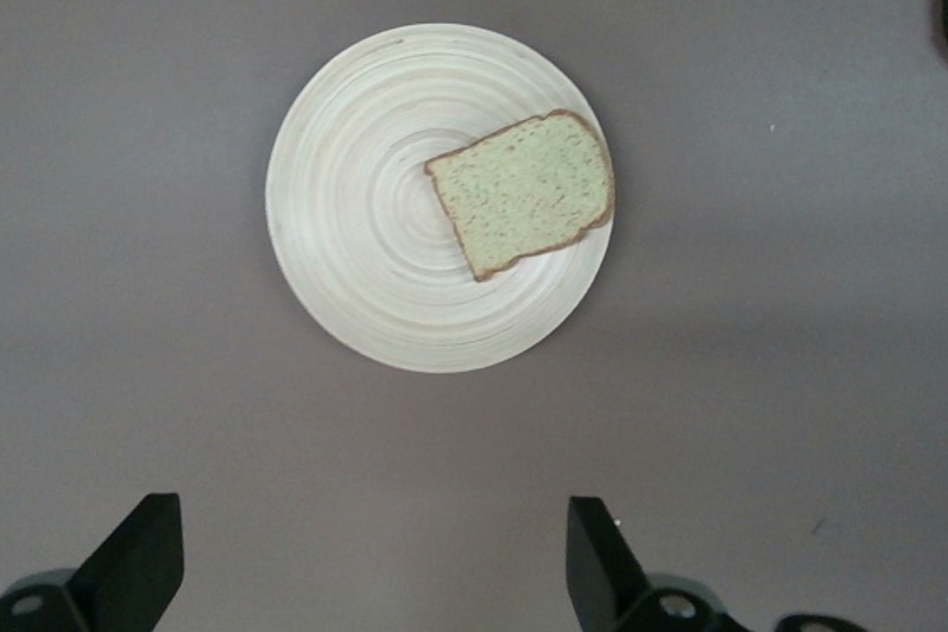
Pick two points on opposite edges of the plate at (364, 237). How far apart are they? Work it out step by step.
Actual size ~ 30.3 cm
Edge pixels: (418, 25), (455, 371)
Size in pixels = sqrt((455 - 418)**2 + (371 - 25)**2) = 348 px
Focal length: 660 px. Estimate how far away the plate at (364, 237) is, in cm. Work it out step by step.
Distance = focal length * actual size / size in pixels = 660 * 30.3 / 348 = 57.5 cm
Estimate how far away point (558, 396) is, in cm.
63.0
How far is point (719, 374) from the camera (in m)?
0.607
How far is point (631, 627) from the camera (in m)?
0.101
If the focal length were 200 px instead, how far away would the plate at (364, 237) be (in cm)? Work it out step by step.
Distance = focal length * actual size / size in pixels = 200 * 30.3 / 348 = 17.4 cm
